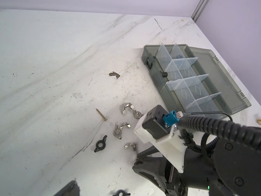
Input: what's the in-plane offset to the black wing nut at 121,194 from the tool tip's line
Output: left 1.9 inches; down 6.7 inches
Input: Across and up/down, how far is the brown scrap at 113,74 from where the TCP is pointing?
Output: left 3.6 inches; up 0.4 inches
